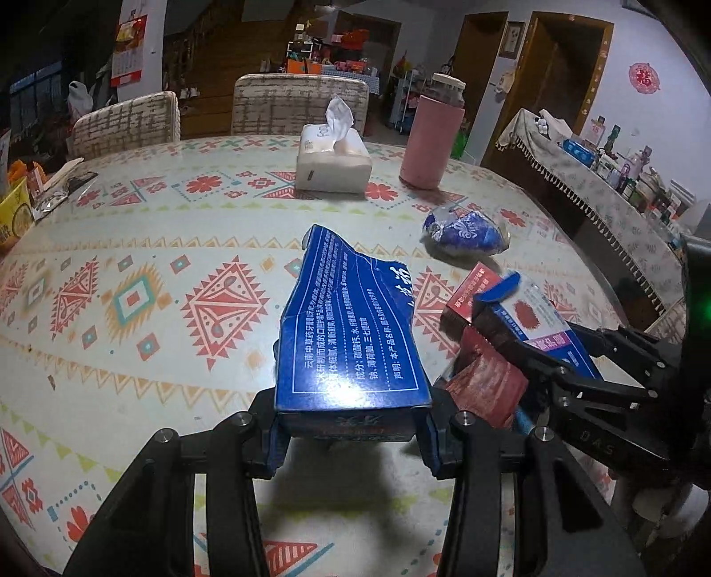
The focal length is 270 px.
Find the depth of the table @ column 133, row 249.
22.3 cm
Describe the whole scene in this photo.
A black gripper holds a blue box with white Chinese text above a table with a colourful geometric-patterned cover. Other small packages, tissues and a pink container sit on the table, and a second black gripper is at the right. Behind the table are chairs, a cluttered side table, wooden doorways and a staircase.
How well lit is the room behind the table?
The room is rather dim, especially toward the back and around the staircase.
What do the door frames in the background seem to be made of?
Brown wood
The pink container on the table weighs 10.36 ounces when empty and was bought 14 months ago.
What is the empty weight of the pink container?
The pink container weighs 10.36 ounces when empty.
